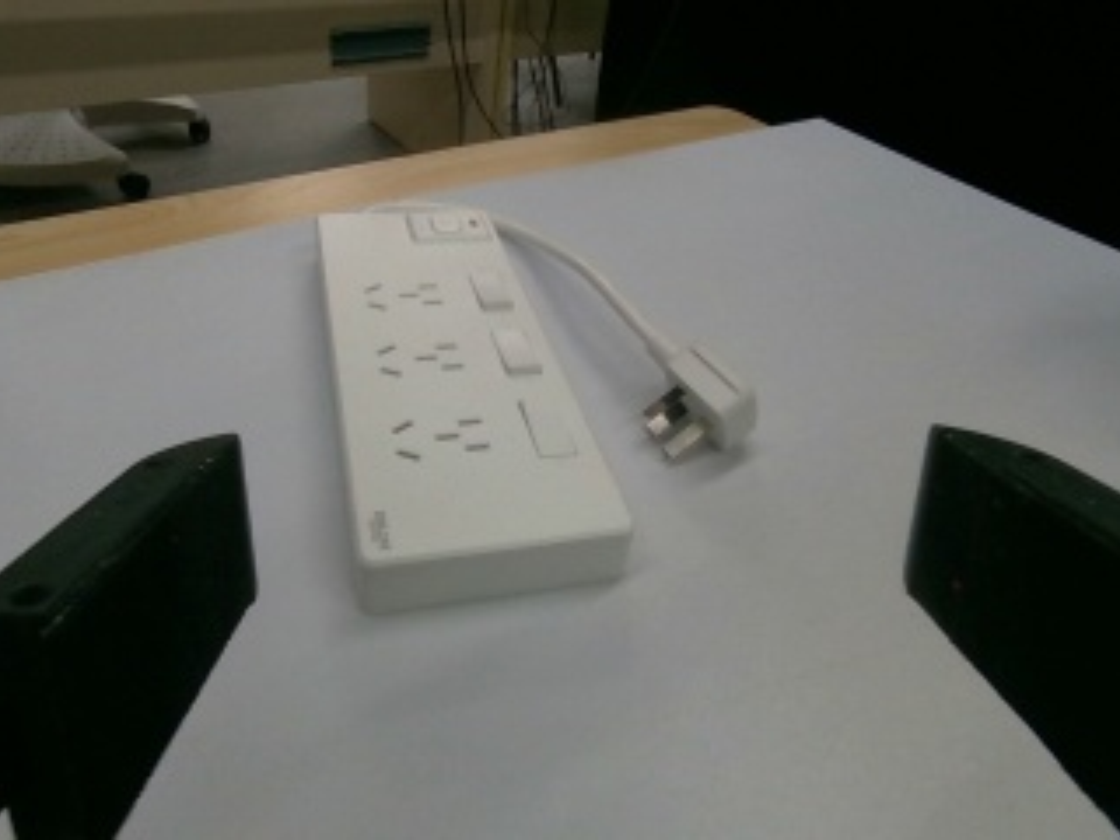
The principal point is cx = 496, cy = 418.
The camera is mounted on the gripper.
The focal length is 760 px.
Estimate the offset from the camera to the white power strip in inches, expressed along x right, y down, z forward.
(-0.1, 1.0, 9.3)
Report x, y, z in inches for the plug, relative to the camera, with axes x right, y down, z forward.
(3.1, -0.1, 11.2)
